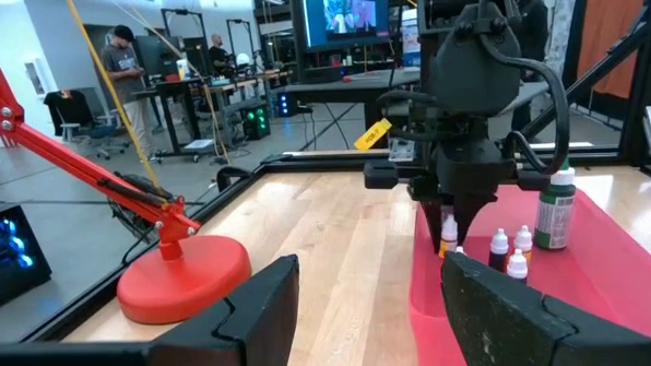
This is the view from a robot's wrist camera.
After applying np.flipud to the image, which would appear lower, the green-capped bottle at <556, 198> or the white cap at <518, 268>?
the green-capped bottle

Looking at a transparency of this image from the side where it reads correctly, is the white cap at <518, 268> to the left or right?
right

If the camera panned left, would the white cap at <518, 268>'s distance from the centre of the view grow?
yes

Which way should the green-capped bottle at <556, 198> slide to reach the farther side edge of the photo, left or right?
left

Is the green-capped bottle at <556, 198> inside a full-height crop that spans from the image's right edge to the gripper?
yes

